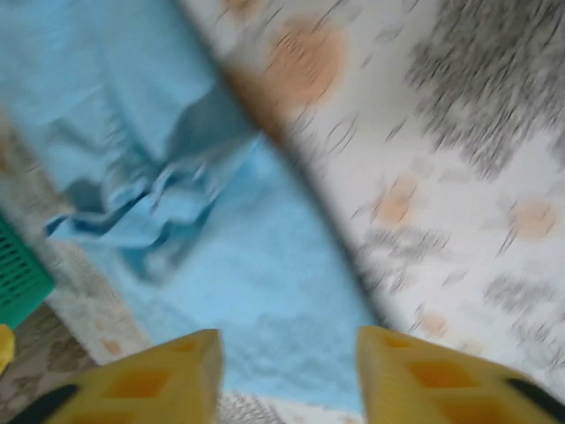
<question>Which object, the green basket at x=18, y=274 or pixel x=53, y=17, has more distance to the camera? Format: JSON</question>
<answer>{"value": "green basket at x=18, y=274"}</answer>
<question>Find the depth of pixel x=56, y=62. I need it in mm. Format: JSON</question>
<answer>{"value_mm": 213}</answer>
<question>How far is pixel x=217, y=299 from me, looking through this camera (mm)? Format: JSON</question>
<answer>{"value_mm": 228}</answer>
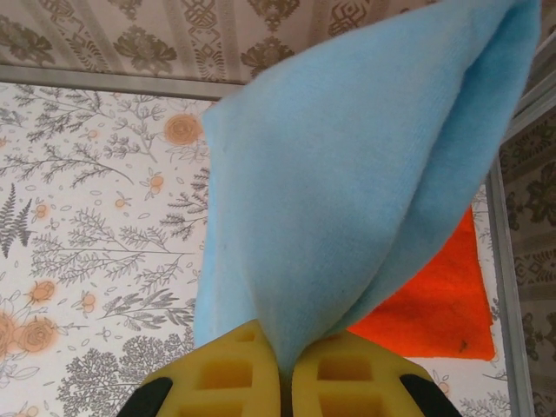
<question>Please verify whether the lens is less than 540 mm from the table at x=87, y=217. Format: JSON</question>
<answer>{"value": true}</answer>
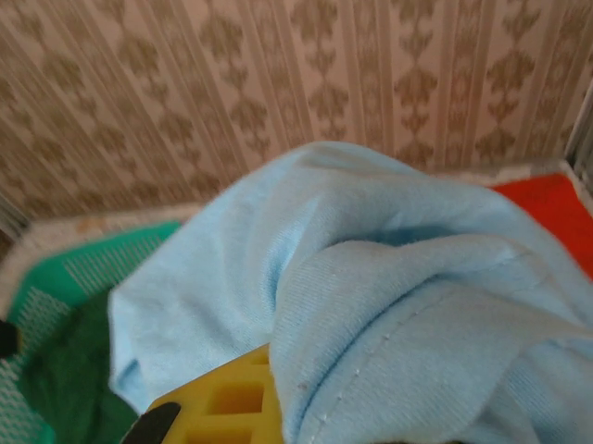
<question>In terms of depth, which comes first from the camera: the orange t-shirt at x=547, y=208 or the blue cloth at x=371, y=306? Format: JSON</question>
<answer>{"value": "blue cloth"}</answer>
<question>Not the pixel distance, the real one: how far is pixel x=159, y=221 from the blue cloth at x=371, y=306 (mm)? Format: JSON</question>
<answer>{"value_mm": 738}</answer>
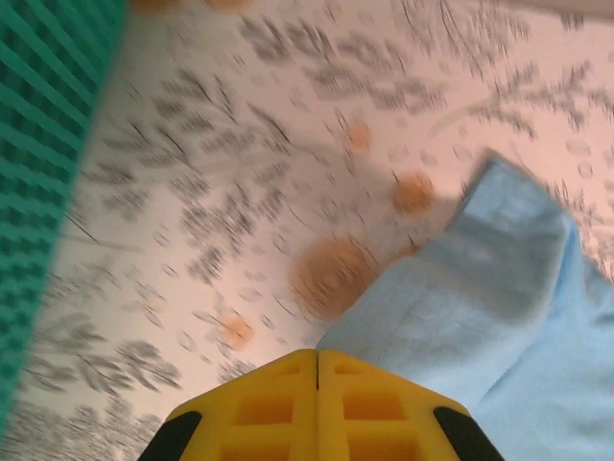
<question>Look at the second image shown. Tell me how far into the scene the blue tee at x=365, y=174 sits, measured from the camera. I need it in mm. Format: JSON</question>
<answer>{"value_mm": 77}</answer>
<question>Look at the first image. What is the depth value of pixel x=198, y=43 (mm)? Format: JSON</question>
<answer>{"value_mm": 150}</answer>
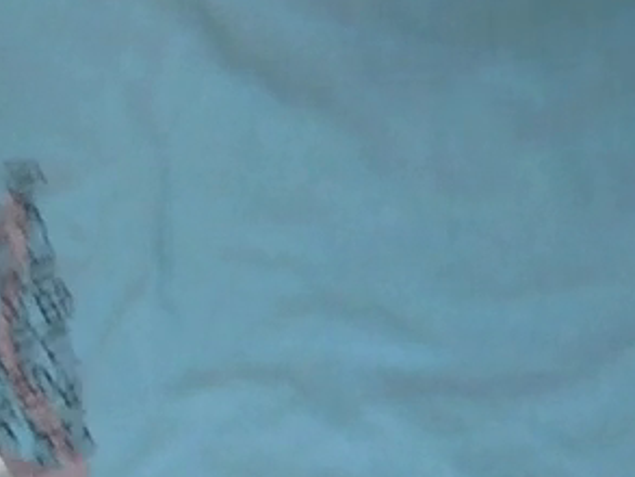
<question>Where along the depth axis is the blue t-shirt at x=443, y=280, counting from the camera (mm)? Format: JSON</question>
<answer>{"value_mm": 290}</answer>
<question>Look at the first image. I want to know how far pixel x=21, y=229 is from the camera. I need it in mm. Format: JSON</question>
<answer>{"value_mm": 469}</answer>
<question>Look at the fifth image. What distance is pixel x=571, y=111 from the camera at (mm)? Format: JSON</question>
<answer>{"value_mm": 277}</answer>
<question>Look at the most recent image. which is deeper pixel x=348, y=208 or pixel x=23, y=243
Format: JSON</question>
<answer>{"value": "pixel x=23, y=243"}</answer>
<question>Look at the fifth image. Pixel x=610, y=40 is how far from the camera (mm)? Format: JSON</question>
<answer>{"value_mm": 275}</answer>
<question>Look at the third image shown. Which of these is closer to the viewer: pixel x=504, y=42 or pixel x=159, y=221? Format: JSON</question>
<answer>{"value": "pixel x=504, y=42"}</answer>
